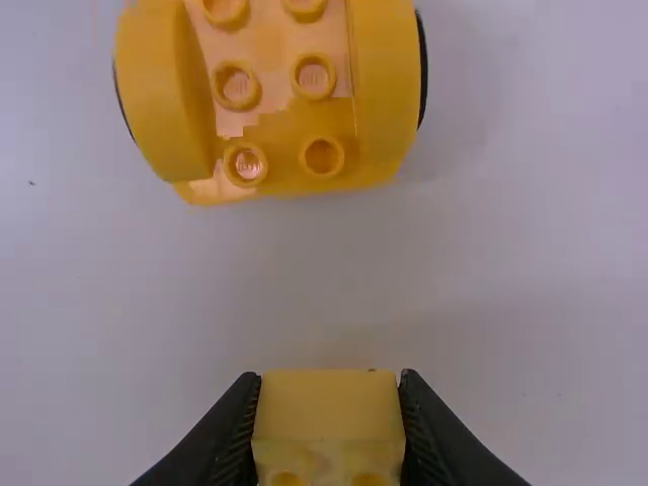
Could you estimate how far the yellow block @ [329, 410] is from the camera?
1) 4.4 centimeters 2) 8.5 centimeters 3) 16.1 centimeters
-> 2
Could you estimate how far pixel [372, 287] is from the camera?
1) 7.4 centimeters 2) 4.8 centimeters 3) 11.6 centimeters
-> 3
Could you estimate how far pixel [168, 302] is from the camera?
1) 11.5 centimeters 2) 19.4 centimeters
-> 1
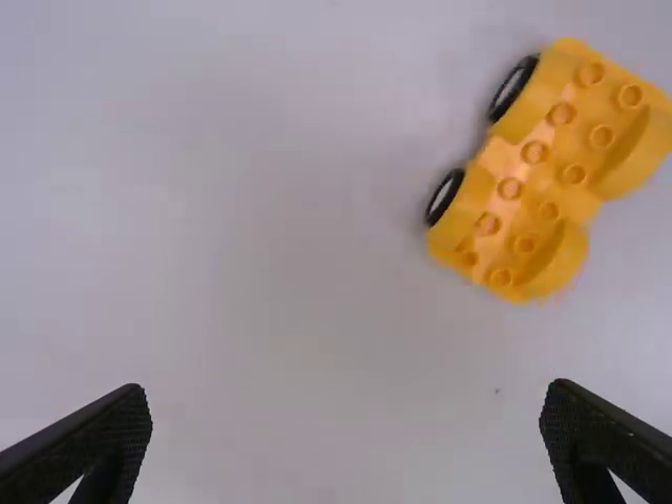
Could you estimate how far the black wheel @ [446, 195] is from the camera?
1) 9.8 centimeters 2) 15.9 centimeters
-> 2
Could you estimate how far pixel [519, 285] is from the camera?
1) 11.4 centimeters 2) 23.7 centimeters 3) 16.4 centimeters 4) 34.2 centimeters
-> 3
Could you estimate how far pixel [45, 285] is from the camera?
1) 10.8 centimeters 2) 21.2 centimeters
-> 2
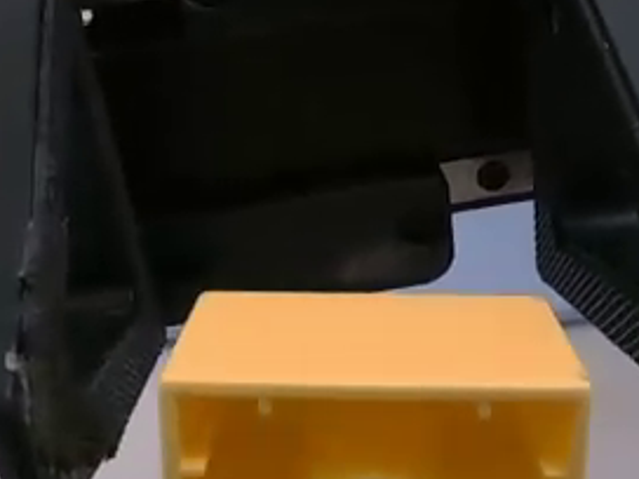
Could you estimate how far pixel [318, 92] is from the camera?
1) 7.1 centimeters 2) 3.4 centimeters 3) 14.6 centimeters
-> 3
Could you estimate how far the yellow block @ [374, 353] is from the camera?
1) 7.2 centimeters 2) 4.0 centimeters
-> 1
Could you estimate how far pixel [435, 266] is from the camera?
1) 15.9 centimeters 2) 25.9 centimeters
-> 1
